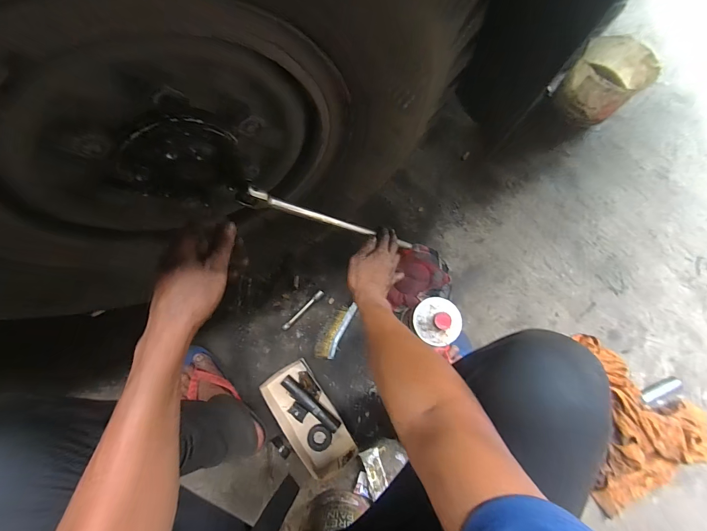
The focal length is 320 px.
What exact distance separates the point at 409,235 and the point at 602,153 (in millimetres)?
531

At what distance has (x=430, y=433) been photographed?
0.29 metres

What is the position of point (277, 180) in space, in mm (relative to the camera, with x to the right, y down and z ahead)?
(-120, -134, 503)

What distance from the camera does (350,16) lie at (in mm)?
256

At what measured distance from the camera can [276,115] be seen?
1.288 ft

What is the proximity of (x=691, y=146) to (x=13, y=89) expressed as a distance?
128.7 centimetres

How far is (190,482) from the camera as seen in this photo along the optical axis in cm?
63.5

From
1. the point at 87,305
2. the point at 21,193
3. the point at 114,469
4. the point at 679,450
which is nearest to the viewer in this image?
the point at 114,469

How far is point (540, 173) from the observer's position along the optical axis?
82.9 cm

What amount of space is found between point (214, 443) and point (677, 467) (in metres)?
0.93

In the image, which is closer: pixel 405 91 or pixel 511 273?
pixel 405 91

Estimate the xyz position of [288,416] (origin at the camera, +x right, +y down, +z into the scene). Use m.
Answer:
(-0.143, 0.330, 0.696)

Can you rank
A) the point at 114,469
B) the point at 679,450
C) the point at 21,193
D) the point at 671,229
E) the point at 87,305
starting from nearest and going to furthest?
the point at 114,469 → the point at 21,193 → the point at 87,305 → the point at 679,450 → the point at 671,229

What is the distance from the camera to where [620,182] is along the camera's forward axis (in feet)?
2.70

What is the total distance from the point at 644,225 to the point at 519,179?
31.9 cm

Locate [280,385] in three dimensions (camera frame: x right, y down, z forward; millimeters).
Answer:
(-162, 266, 705)

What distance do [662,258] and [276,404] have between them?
97.3 cm

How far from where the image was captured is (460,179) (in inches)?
33.15

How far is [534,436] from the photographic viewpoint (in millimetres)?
288

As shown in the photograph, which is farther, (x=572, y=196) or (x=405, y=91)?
(x=572, y=196)

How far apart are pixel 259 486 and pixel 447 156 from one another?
894 millimetres

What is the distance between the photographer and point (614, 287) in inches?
30.05

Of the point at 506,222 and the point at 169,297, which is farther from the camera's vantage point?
the point at 506,222
